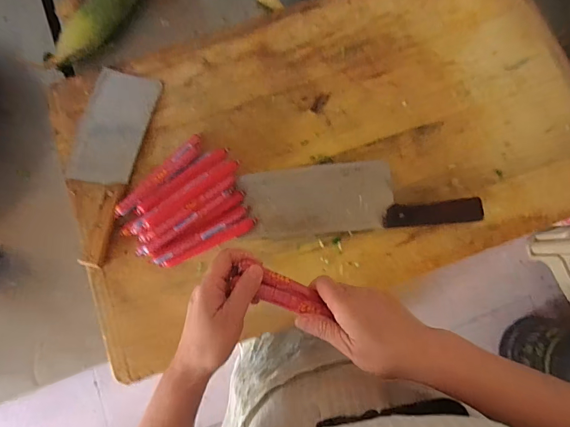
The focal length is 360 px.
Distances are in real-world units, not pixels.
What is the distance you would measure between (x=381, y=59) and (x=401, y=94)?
2.46 inches

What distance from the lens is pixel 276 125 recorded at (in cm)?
52.0

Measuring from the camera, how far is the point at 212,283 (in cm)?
34.9

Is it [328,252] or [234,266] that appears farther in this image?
[328,252]

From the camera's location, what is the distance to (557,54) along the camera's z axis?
554mm

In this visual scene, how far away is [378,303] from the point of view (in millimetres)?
350

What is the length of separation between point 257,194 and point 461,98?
1.106ft

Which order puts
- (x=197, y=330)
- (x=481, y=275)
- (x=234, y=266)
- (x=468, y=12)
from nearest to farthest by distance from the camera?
(x=197, y=330) → (x=234, y=266) → (x=468, y=12) → (x=481, y=275)

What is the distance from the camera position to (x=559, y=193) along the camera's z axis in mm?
516

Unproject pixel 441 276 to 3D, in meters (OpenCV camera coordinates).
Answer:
(0.657, 0.263, 1.547)

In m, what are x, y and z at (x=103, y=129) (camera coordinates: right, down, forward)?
(-0.261, -0.121, 0.505)

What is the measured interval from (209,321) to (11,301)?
1.267ft

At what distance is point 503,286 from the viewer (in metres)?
1.418

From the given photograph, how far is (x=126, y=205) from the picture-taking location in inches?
18.54

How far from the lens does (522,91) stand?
21.46 inches

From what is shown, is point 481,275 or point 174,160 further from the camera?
point 481,275

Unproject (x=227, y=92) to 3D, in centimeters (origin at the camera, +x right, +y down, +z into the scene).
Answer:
(-8.5, -18.1, 52.7)

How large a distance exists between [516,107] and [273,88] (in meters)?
0.360

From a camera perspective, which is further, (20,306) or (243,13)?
(243,13)

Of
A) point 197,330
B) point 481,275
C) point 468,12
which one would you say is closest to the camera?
point 197,330

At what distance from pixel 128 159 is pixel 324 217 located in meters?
0.289

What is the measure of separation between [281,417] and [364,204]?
10.68 inches

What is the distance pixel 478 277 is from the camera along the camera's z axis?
1.477m
